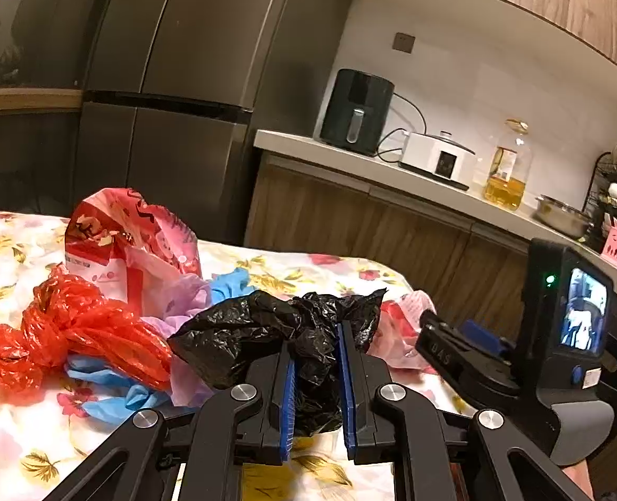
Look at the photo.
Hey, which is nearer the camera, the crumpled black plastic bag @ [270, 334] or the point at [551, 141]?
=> The crumpled black plastic bag @ [270, 334]
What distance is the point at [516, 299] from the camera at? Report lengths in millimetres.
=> 779 millimetres
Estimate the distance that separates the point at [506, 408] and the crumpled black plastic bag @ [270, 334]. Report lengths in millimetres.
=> 123 millimetres
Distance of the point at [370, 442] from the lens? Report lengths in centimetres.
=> 6.3 centimetres
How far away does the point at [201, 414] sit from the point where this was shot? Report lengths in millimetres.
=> 68 millimetres
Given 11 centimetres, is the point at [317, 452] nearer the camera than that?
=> No
